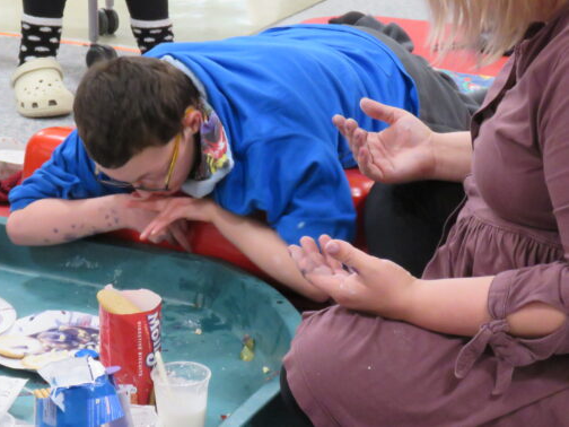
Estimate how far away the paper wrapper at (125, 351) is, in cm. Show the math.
Endpoints: (135, 289), (133, 404)
Real span ≈ 16.5 cm
Span in the image = √((135 − 133)² + (404 − 289)²) = 115 px
Focal length ≈ 2130 px
Depth = focal length × real span / span in the image = 2130 × 16.5 / 115 = 305.6 cm
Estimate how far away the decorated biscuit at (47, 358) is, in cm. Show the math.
Endpoints: (21, 364), (73, 353)
Real span ≈ 7.9 cm
Span in the image = √((73 − 21)² + (364 − 353)²) = 53 px
Depth = focal length × real span / span in the image = 2130 × 7.9 / 53 = 317.5 cm
